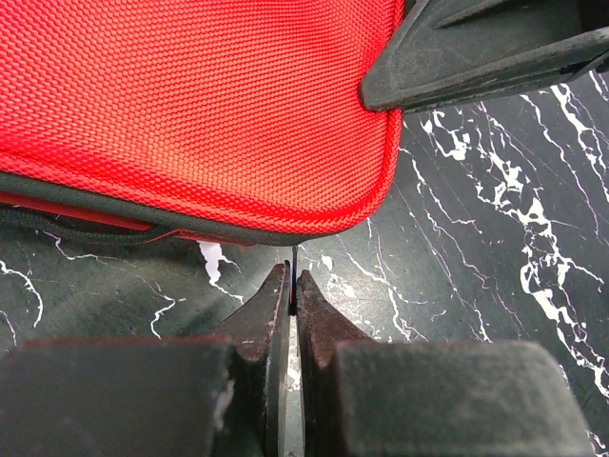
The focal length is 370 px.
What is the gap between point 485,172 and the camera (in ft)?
0.903

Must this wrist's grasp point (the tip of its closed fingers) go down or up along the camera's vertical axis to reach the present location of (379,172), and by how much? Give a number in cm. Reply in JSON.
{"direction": "up", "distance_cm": 4.1}

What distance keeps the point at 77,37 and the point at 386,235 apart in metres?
0.190

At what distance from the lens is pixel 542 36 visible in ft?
0.407

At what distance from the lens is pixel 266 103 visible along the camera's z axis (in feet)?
0.411

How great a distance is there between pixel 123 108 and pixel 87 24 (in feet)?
0.085

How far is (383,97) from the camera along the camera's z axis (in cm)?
14.0

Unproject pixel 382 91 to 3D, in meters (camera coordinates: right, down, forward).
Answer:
(0.032, -0.052, 0.140)

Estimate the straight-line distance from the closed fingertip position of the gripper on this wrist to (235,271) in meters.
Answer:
0.065

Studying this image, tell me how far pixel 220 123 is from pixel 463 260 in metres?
0.205

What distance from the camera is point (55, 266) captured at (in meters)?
0.177

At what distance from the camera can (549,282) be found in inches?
11.12

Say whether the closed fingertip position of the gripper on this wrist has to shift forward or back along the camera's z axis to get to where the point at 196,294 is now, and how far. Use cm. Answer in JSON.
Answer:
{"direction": "forward", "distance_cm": 4.7}

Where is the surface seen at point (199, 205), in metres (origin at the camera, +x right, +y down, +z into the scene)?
(-0.029, -0.008, 0.110)

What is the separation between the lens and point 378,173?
0.138 m

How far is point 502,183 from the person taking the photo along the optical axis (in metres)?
0.280

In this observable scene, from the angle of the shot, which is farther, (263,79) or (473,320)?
(473,320)

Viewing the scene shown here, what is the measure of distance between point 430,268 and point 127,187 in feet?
0.658

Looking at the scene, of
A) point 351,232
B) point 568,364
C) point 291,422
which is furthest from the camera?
point 568,364

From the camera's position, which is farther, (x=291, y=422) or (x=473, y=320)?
(x=473, y=320)

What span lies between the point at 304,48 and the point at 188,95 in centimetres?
4.9

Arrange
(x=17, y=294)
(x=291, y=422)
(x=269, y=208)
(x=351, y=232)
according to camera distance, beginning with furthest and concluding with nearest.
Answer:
(x=351, y=232) > (x=291, y=422) > (x=17, y=294) > (x=269, y=208)

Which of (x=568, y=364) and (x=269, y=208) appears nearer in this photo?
(x=269, y=208)

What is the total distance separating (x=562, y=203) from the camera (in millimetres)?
299

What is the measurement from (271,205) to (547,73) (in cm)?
11.9

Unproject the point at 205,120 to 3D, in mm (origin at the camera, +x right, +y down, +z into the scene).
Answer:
(-29, -34, 116)

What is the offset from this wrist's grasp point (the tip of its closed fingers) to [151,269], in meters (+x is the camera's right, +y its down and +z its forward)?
(-0.073, 0.001, 0.042)
